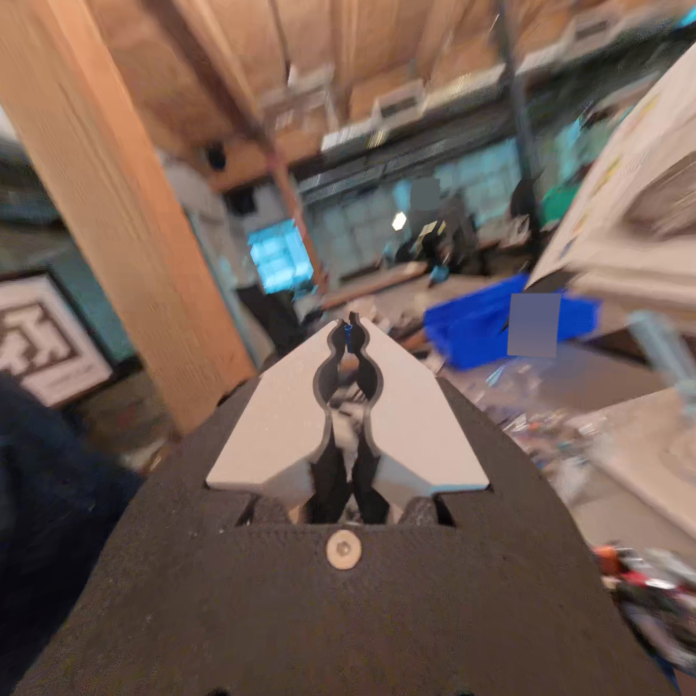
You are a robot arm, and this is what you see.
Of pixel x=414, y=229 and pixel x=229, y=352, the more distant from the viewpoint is pixel x=414, y=229.
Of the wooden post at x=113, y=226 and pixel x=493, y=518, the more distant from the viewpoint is the wooden post at x=113, y=226.
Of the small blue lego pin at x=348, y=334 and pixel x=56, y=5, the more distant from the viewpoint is pixel x=56, y=5.
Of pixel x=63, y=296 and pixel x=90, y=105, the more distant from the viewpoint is pixel x=63, y=296.
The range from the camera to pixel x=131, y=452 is 226.6 cm.
